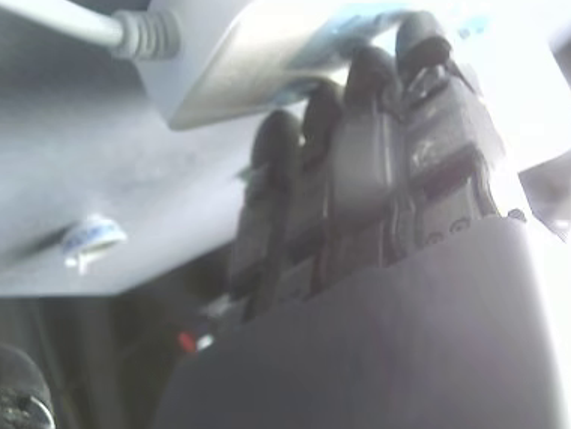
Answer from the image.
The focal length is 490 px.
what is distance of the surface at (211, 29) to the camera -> 120 mm
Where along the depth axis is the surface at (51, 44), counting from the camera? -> 144 mm
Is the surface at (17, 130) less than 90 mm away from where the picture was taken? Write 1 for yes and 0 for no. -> 0
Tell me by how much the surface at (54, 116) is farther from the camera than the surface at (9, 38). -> 48 mm
